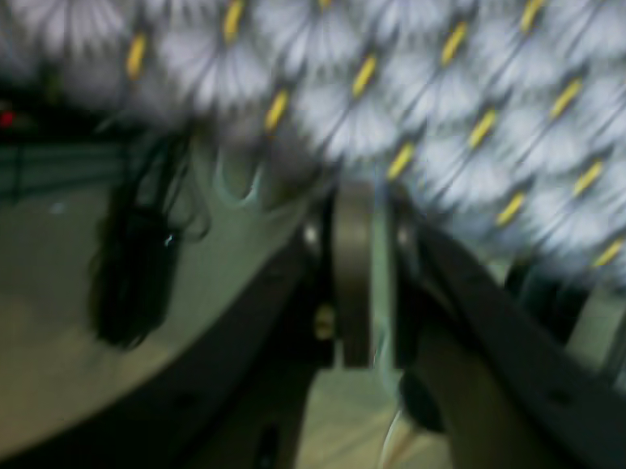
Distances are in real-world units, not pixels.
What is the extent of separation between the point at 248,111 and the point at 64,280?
89.1 cm

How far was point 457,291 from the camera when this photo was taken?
7.6 centimetres

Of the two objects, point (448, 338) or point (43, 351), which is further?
point (43, 351)

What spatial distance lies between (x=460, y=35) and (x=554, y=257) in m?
0.078

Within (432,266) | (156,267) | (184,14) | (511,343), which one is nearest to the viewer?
(511,343)

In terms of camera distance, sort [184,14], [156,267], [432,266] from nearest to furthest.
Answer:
[432,266] < [184,14] < [156,267]

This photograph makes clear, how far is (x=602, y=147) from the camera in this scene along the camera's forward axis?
0.427 ft

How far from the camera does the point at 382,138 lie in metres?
0.134

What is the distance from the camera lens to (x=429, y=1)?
127 mm

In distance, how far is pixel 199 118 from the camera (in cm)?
13.6

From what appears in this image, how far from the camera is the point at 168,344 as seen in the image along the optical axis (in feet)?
3.022

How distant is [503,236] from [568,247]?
0.077 ft

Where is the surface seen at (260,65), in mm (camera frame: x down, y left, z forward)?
(-48, 14, 131)

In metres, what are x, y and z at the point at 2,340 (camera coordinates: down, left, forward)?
(0.204, 0.583, 0.925)

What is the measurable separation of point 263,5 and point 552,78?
0.088 m

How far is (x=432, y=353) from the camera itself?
0.085 m

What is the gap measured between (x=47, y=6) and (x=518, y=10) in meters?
0.131

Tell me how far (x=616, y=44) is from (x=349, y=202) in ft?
0.342

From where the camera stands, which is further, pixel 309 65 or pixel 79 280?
pixel 79 280

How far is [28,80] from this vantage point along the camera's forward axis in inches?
5.46

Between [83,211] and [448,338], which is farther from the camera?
[83,211]

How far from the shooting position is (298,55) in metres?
0.130

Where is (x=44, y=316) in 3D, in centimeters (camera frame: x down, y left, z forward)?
(15.7, 50.1, 91.2)
